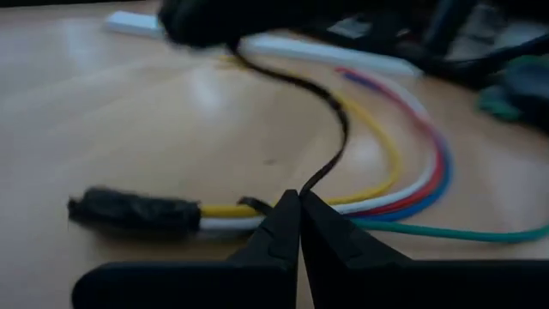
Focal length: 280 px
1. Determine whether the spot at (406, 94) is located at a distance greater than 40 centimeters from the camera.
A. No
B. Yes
A
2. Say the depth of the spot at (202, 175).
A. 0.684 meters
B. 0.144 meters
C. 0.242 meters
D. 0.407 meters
B
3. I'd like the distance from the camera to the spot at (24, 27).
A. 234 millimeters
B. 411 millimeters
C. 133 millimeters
A
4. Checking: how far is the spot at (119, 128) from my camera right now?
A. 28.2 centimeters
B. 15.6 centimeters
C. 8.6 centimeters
B
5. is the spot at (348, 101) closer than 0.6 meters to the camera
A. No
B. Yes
B
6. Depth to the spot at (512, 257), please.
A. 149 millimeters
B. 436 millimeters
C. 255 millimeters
A
